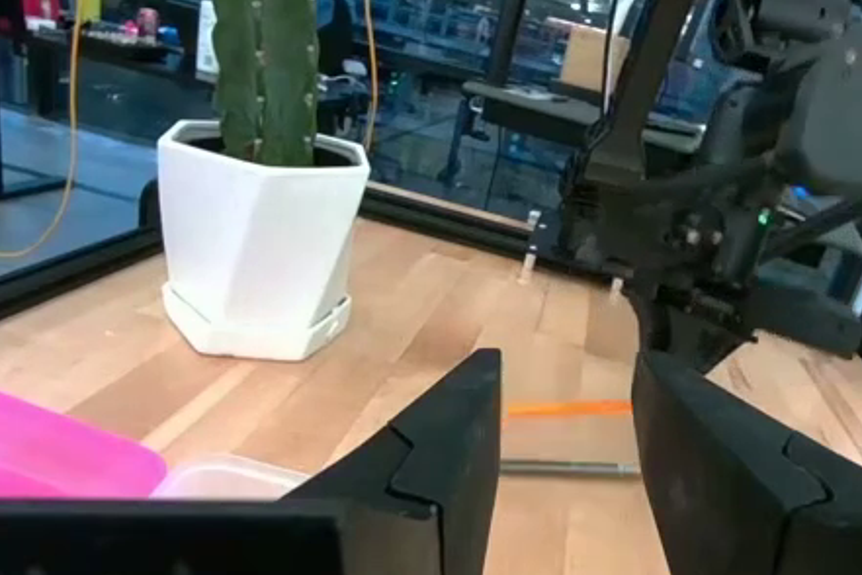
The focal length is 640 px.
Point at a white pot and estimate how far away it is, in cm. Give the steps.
Pixel: (258, 220)
Opposite edges: (163, 231), (347, 255)
Apparent span = √((347 − 163)² + (255 − 231)²) = 186 px
True span ≈ 12.0 cm
Depth = focal length × true span ÷ apparent span = 640 × 12.0 ÷ 186 = 41.3 cm
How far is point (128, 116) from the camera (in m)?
3.512
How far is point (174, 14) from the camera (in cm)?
237.9
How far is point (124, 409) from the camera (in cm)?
35.3
